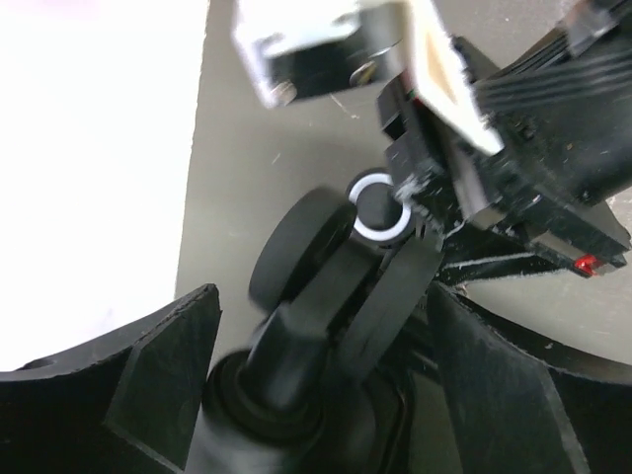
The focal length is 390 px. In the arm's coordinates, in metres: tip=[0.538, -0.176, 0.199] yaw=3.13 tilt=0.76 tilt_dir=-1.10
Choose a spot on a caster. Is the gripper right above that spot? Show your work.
Caster: at (296, 247)
Going straight down, the gripper lands at: (323, 287)
Error right in the picture ≈ -0.006 m
Error up in the picture ≈ 0.017 m
Picture right, in the arm's axes = (cos(yaw), sin(yaw)) = (cos(3.13), sin(3.13)) = (-1.000, 0.012)
Picture up, in the arm's axes = (-sin(yaw), cos(yaw)) = (-0.012, -1.000)
Move = error right · picture right + error up · picture up = -0.006 · (-1.000, 0.012) + 0.017 · (-0.012, -1.000) = (0.006, -0.017) m
Goal = tip + move = (0.538, -0.176) + (0.006, -0.017) = (0.544, -0.193) m
Length of the move = √(0.006² + (-0.017)²) = 0.018 m
Lined up (within 0.02 m)? 0.018 < 0.02, so yes
